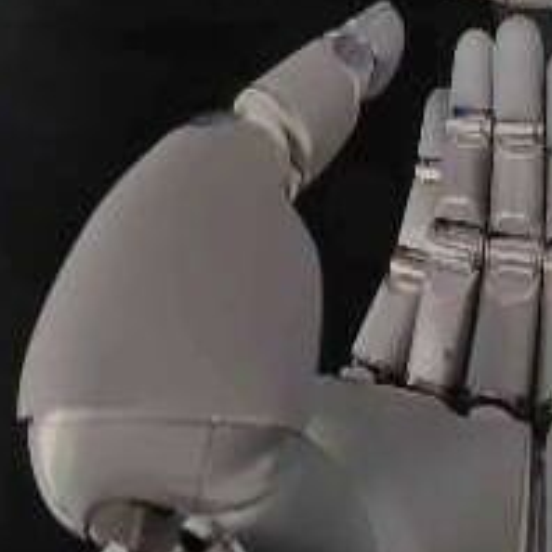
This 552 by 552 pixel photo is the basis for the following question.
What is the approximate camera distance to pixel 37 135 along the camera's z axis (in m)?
0.792

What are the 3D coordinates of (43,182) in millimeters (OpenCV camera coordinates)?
(-524, -140, 763)

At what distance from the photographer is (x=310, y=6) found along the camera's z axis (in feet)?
2.357

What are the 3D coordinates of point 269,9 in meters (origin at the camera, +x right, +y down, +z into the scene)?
(-0.024, -0.456, 0.737)

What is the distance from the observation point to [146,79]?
0.760m

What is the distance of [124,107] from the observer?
756 mm

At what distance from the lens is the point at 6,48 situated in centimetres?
88.1

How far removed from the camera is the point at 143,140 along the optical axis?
0.724 metres

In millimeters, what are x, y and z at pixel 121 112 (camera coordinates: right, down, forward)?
(-340, -265, 756)

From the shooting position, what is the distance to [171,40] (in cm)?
76.9

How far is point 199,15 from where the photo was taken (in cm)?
76.9

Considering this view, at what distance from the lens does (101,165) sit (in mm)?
740
